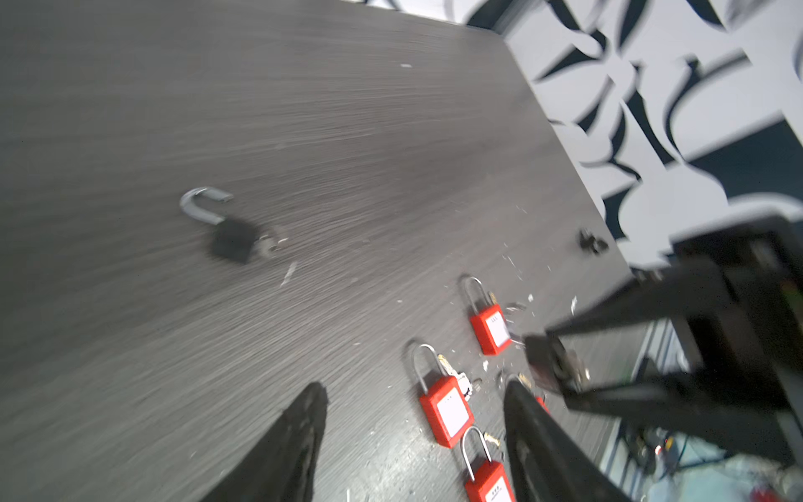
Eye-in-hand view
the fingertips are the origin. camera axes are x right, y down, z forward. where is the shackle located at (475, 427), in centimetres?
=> [6.8, 13.5, 20.3]
